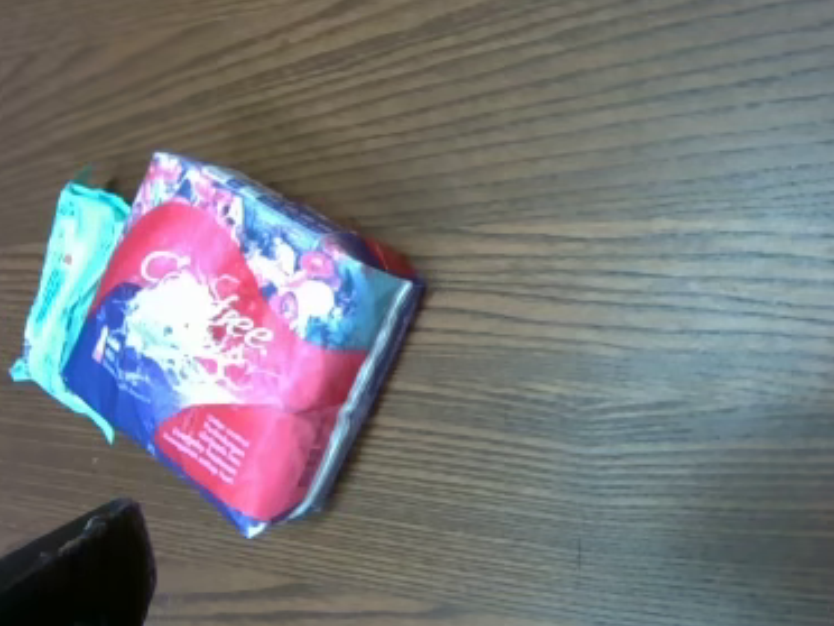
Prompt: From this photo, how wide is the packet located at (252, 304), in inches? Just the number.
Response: 5.3

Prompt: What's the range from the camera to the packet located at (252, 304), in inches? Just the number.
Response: 11.4

